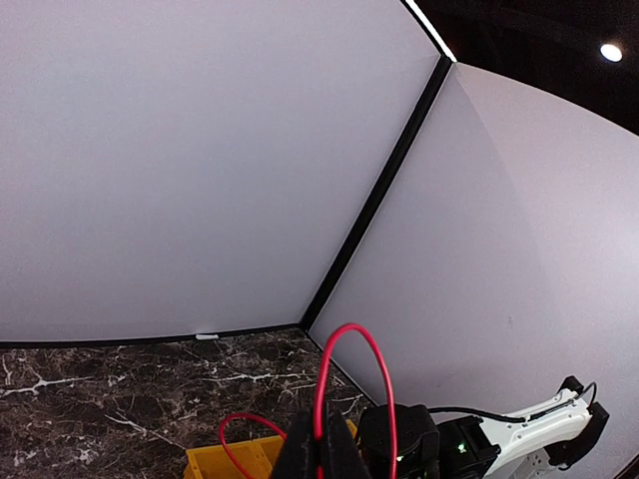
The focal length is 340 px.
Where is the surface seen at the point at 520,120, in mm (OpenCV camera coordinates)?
(528, -304, 717)

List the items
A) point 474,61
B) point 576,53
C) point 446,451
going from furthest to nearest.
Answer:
point 474,61 → point 576,53 → point 446,451

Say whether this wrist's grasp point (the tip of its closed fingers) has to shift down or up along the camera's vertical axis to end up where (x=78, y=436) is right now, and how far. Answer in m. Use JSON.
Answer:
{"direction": "down", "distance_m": 0.265}

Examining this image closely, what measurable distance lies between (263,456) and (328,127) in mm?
682

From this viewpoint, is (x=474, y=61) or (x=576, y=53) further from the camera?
(x=474, y=61)

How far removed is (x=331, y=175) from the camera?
2.786 feet

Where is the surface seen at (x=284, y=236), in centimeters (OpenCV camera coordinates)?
(-6.8, -1.2, 85.4)

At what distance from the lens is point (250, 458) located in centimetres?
48.1

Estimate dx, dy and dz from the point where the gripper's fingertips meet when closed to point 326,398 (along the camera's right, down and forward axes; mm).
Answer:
(37, 344, 709)

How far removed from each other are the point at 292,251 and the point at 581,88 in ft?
10.456

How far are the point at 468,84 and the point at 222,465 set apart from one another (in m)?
1.055

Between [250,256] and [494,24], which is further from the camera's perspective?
[494,24]

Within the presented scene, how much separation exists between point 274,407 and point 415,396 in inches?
16.31

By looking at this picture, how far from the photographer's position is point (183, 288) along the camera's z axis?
0.727m

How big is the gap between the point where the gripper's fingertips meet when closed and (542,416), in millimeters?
406

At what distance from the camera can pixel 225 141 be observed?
1.999 ft

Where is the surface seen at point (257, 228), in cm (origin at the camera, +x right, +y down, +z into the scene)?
(-12.4, -2.9, 78.1)

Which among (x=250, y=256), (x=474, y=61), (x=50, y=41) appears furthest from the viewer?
(x=474, y=61)

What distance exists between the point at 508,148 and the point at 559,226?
23.2 cm

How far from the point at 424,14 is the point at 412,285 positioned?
9.838 ft

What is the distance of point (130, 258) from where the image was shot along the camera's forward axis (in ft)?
1.972

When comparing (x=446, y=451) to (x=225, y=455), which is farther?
(x=225, y=455)

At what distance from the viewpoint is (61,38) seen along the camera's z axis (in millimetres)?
331

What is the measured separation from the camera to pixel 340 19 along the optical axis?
0.605 m

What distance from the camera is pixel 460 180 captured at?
83.3cm

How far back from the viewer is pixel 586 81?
212.7 cm

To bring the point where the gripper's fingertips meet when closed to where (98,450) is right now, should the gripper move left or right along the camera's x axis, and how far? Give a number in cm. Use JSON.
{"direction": "left", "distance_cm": 34.5}
